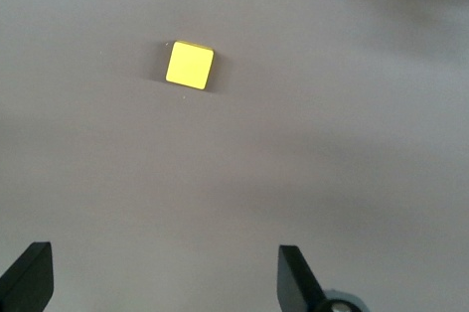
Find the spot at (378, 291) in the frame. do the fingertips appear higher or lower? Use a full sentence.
The fingertips are higher in the frame.

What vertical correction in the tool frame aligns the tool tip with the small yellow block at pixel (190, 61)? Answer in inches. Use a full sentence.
In the gripper's frame, the vertical correction needed to align with the small yellow block at pixel (190, 61) is 4 inches up.

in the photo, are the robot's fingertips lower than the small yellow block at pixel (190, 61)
Yes.

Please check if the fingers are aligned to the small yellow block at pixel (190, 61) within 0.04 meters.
No.

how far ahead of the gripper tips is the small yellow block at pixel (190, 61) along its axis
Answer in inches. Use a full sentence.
Projected onto the approach axis, the distance from the fingertips to the small yellow block at pixel (190, 61) comes to 13 inches.

